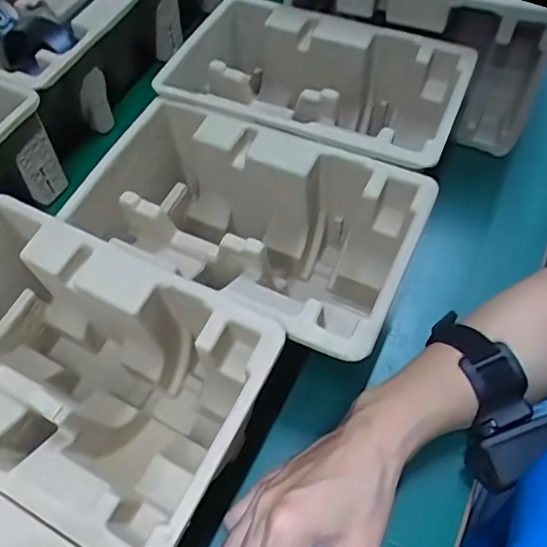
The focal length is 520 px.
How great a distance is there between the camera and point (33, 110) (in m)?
0.423

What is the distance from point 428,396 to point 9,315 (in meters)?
0.289

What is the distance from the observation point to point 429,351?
1.193 ft

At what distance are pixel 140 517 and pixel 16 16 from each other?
0.471m

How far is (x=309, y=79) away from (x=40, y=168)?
0.828 feet

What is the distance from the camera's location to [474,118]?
0.504 meters

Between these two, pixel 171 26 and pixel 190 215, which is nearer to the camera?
pixel 190 215

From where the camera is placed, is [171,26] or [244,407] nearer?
[244,407]

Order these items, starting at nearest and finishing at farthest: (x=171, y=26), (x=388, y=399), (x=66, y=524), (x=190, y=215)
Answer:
(x=66, y=524)
(x=388, y=399)
(x=190, y=215)
(x=171, y=26)

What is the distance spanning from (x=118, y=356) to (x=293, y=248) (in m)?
0.159

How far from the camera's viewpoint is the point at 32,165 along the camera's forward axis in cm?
45.7

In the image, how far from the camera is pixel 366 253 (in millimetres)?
388

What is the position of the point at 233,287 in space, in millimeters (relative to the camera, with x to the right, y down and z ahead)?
(-24, 9, 317)

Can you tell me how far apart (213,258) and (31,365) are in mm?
152

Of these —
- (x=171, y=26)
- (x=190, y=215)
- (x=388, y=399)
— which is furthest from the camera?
(x=171, y=26)

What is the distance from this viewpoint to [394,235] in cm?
37.4

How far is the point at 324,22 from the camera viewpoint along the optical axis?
43.6 cm

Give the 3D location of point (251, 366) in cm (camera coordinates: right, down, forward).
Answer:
(-1.2, 5.0, 28.5)

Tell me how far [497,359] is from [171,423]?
0.229 meters

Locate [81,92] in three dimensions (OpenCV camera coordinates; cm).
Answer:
(-18.0, -17.0, 48.6)

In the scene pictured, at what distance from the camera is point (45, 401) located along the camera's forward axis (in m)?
0.286

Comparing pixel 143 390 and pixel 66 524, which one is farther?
pixel 143 390

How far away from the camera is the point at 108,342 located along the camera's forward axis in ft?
1.331
